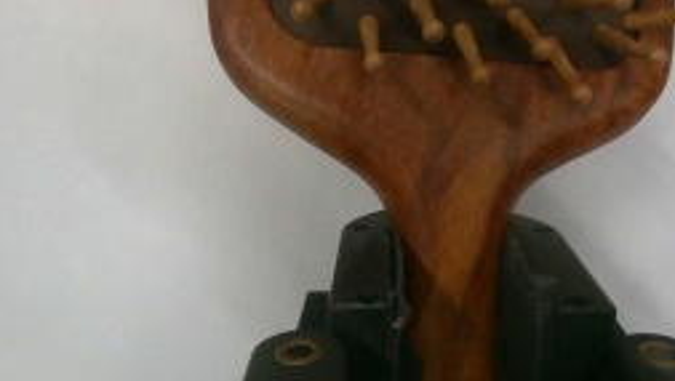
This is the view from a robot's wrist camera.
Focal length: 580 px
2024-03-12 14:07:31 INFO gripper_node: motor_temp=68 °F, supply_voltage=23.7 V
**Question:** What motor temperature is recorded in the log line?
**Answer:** 68 °F

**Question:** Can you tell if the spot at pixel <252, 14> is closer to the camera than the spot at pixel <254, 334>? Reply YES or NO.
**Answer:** YES

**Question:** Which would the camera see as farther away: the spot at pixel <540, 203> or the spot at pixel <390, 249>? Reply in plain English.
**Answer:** In terms of distance to the camera, between the spot at pixel <540, 203> and the spot at pixel <390, 249> the larger belongs to the spot at pixel <540, 203>.

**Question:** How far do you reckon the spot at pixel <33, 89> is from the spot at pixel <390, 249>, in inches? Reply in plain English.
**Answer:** The distance separating the spot at pixel <33, 89> and the spot at pixel <390, 249> is roughly 5.4 in.

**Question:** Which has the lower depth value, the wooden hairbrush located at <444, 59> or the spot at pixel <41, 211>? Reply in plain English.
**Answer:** In this photo, of the wooden hairbrush located at <444, 59> and the spot at pixel <41, 211>, the one closer to the camera is the wooden hairbrush located at <444, 59>.

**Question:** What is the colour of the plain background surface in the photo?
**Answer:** The background surface is a pale greyish white.

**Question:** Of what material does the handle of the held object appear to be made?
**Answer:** The handle appears to be made of wood.

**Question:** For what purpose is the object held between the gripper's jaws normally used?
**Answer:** Brushing hair

